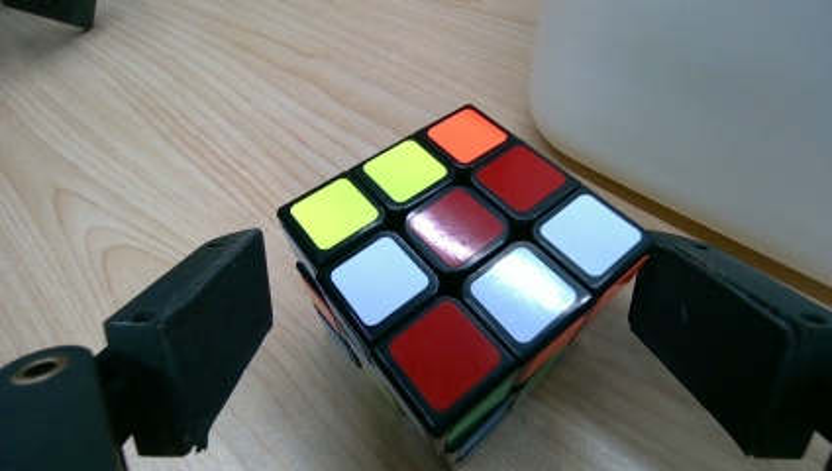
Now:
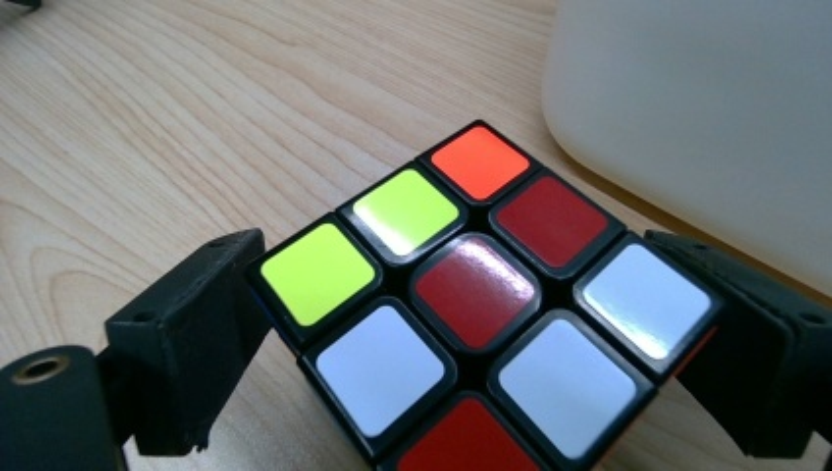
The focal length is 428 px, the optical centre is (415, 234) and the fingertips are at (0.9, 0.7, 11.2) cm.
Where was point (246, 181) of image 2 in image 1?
[269, 171]
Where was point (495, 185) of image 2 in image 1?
[478, 152]
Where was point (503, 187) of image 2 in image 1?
[484, 154]
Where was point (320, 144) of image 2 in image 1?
[334, 140]
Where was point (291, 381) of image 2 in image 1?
[306, 335]
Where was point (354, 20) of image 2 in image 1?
[365, 35]
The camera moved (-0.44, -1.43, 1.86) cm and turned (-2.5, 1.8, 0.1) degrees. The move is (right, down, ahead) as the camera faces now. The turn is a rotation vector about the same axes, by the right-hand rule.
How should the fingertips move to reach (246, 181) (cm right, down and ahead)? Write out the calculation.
Match in image 1: (269, 171)
Lens distortion: small
Without the rotation = (269, 171) rotated by (2.5, -1.8, -0.1) degrees = (253, 151)
Disparity in y = 151 − 181 = -30 px
Pixels from centre = 151 − 234 = -83 px
Depth = (focal length × move down − pixels from centre × move ahead) ÷ disparity = (428 × (-1.43) − (-83) × 1.86) ÷ (-30) = (-612.04 − (-154.38)) ÷ (-30) = -457.66 ÷ (-30) = 15.3 cm
Right of the camera = (x − centre x) × depth ÷ focal length = (246 − 415) × 15.3 ÷ 428 = -6.0 cm
Down from the camera = (y − centre y) × depth ÷ focal length = (181 − 234) × 15.3 ÷ 428 = -1.9 cm
Offset = (right, down, depth) − fingertips = (-6.0, -1.9, 15.3) − (0.9, 0.7, 11.2) = (-6.9, -2.6, 4.1) cm
If I closed now, would that point be between the fingertips? no
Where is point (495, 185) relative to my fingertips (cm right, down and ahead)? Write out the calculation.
Match in image 1: (478, 152)
Lens distortion: small
Without the rotation = (478, 152) rotated by (2.5, -1.8, -0.1) degrees = (465, 133)
Disparity in y = 133 − 185 = -52 px
Pixels from centre = 133 − 234 = -101 px
Depth = (focal length × move down − pixels from centre × move ahead) ÷ disparity = (428 × (-1.43) − (-101) × 1.86) ÷ (-52) = (-612.04 − (-187.86)) ÷ (-52) = -424.18 ÷ (-52) = 8.2 cm
Right of the camera = (x − centre x) × depth ÷ focal length = (495 − 415) × 8.2 ÷ 428 = 1.5 cm
Down from the camera = (y − centre y) × depth ÷ focal length = (185 − 234) × 8.2 ÷ 428 = -0.9 cm
Offset = (right, down, depth) − fingertips = (1.5, -0.9, 8.2) − (0.9, 0.7, 11.2) = (0.6, -1.6, -3.0) cm
If I closed now, would that point be between the fingertips? no
